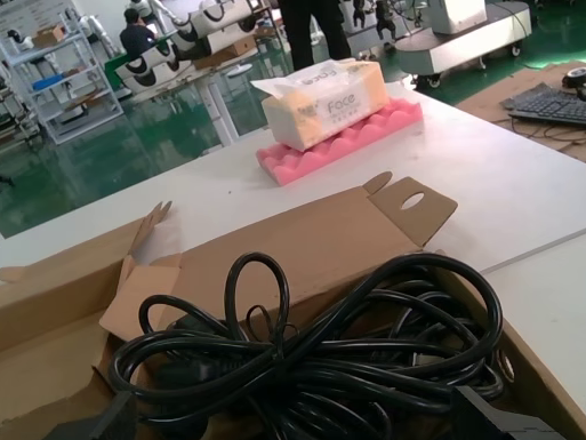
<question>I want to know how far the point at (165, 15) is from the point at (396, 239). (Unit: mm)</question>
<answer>6246 mm</answer>
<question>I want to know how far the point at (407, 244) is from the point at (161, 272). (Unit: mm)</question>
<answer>267 mm</answer>
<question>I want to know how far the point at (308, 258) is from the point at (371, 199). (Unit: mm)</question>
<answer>116 mm</answer>
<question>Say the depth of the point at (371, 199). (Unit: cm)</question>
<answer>47.3 cm</answer>
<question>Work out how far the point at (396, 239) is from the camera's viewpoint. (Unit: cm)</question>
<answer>36.5 cm</answer>
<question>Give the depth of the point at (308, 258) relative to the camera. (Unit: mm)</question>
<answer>398 mm</answer>
